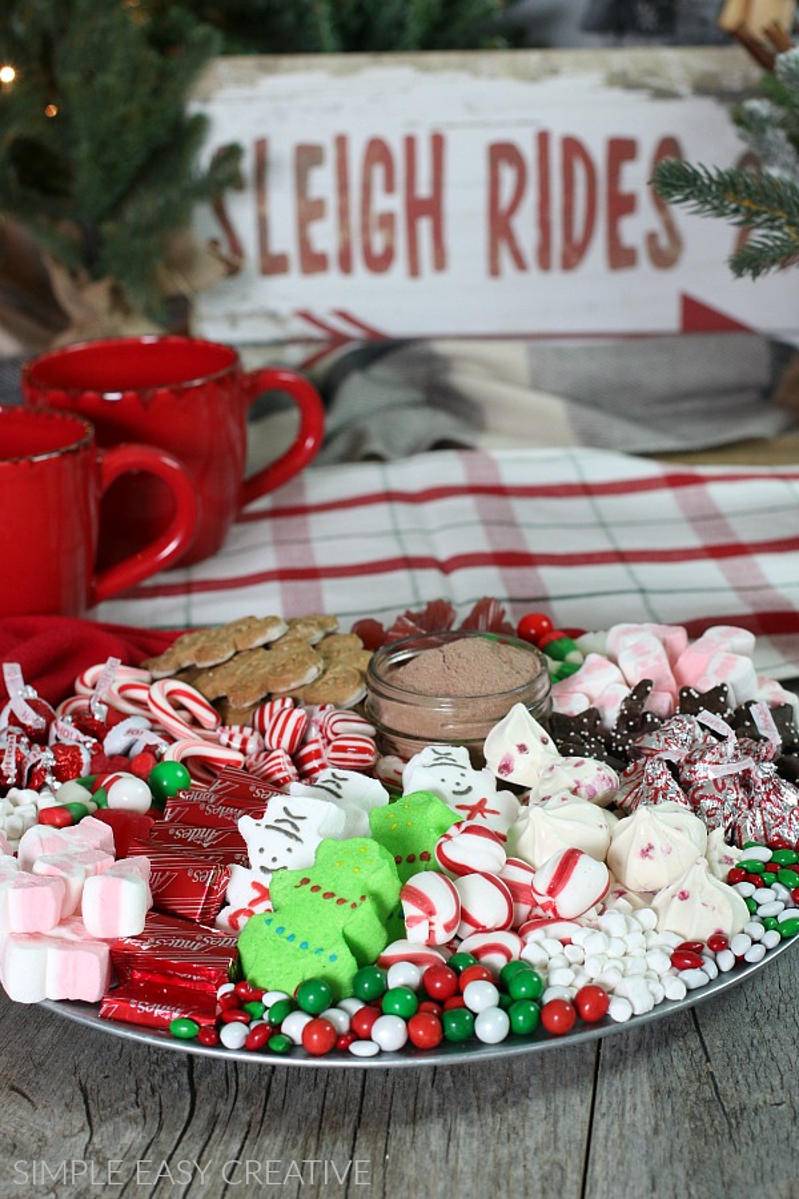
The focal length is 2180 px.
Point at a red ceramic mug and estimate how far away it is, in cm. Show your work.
Location: (175, 421)
Edge pixels: (28, 363), (297, 472)
Span in the image = √((297 - 28)² + (472 - 363)²) = 290 px
Actual span ≈ 13.9 cm
Depth = focal length × actual span / span in the image = 2180 × 13.9 / 290 = 104.5 cm
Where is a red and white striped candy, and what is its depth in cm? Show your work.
Location: (570, 883)
Edge pixels: (533, 897), (606, 869)
Span in the image = √((606 - 533)² + (897 - 869)²) = 78 px
Actual span ≈ 2.5 cm
Depth = focal length × actual span / span in the image = 2180 × 2.5 / 78 = 69.9 cm
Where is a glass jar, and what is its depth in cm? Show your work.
Location: (452, 689)
Edge pixels: (364, 706), (547, 670)
Span in the image = √((547 - 364)² + (706 - 670)²) = 187 px
Actual span ≈ 6.9 cm
Depth = focal length × actual span / span in the image = 2180 × 6.9 / 187 = 80.4 cm
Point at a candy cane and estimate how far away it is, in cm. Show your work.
Location: (96, 673)
Edge pixels: (75, 682), (148, 670)
Span in the image = √((148 - 75)² + (682 - 670)²) = 74 px
Actual span ≈ 2.9 cm
Depth = focal length × actual span / span in the image = 2180 × 2.9 / 74 = 85.4 cm
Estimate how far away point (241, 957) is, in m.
0.68
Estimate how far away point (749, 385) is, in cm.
125.0
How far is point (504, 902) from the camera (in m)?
0.69
